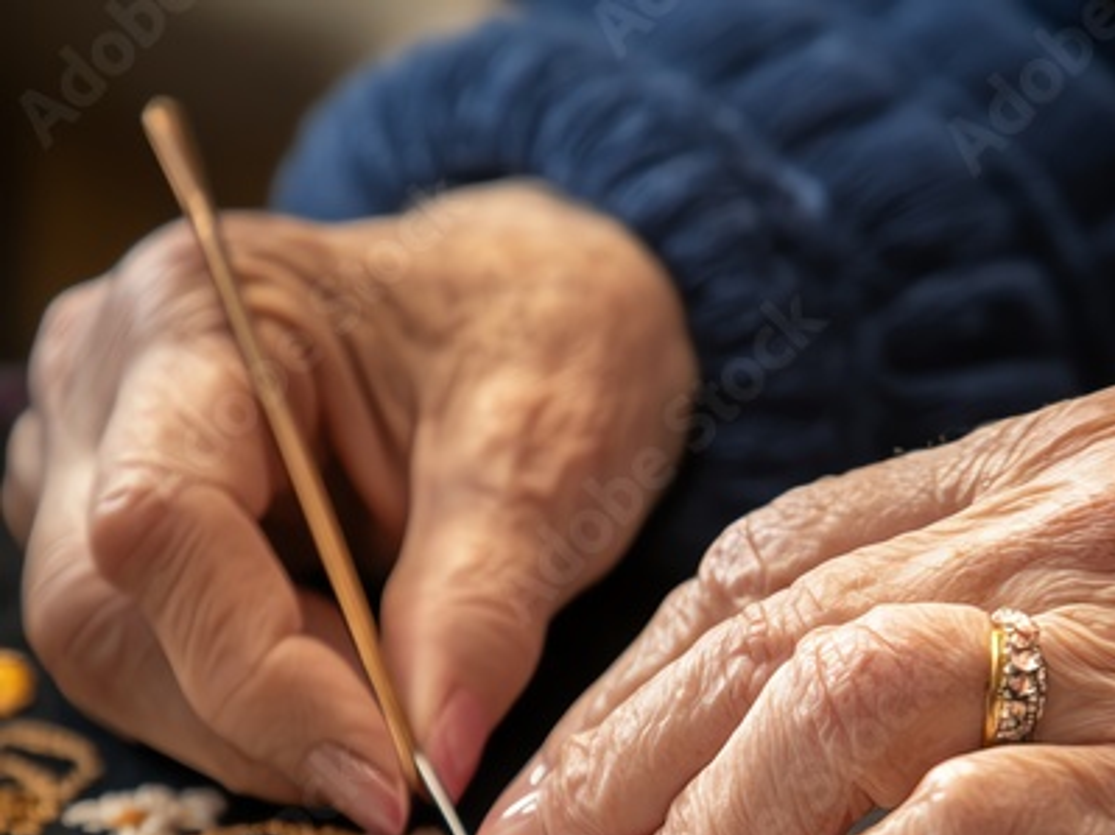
Query: In this picture, how far from the camera is the gold ring at (1013,680)?
Result: Roughly 17.8 inches from the viewpoint.
Query: Measure the straight-line distance from the wooden stylus at (292,445) to the gold ring at (1013,680).
Result: ~6.0 inches
Query: For my depth test, please say which of the spot at (750,805) and the spot at (294,328) is the farther object.
Result: The farther one is the spot at (294,328).
Query: How far apart are the spot at (283,705) and the spot at (750,805) in real space, point to point?
Result: Around 4.2 inches, point to point.
Query: Please report the distance between the lens and the wooden stylus at (292,445).
Result: It's roughly 21.4 inches from the lens.
Query: Quick one: depth of the spot at (283,705)?
Result: It's 21.0 inches away.
